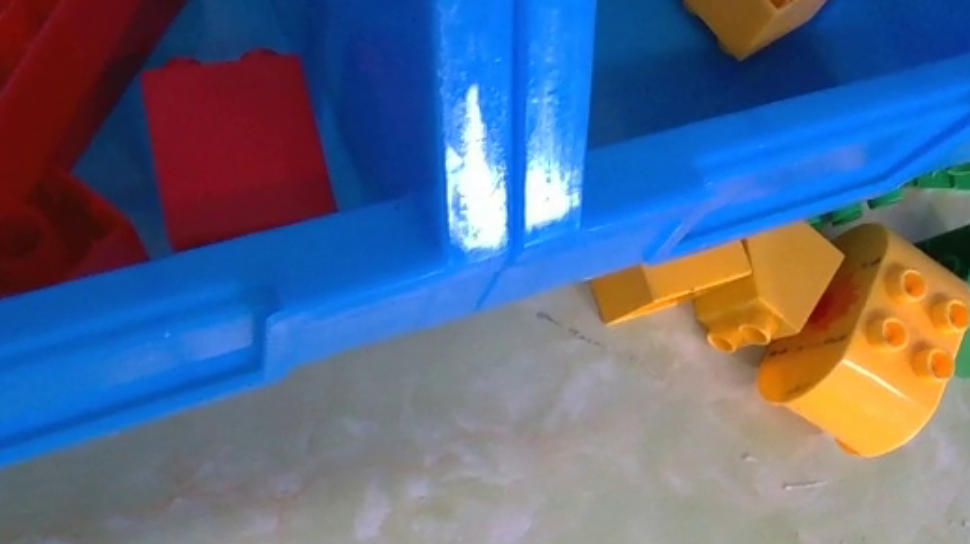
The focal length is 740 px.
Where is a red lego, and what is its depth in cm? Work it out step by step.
Location: (235, 140)
Opposite edges: (156, 160), (316, 122)
Span in pixels = sqrt((316 - 156)^2 + (160 - 122)^2) = 164 px
Actual span: about 3.1 cm
Distance from the camera = focal length * actual span / span in pixels = 740 * 3.1 / 164 = 14.0 cm
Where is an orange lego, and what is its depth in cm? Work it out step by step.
Location: (866, 371)
Opposite edges: (822, 428), (928, 257)
Span in pixels = sqrt((928 - 822)^2 + (428 - 257)^2) = 201 px
Actual span: about 5.7 cm
Distance from the camera = focal length * actual span / span in pixels = 740 * 5.7 / 201 = 21.0 cm
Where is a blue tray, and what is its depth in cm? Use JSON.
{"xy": [489, 69], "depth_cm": 10.0}
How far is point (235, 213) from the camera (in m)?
0.138
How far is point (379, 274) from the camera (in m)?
0.116
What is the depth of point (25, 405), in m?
0.107
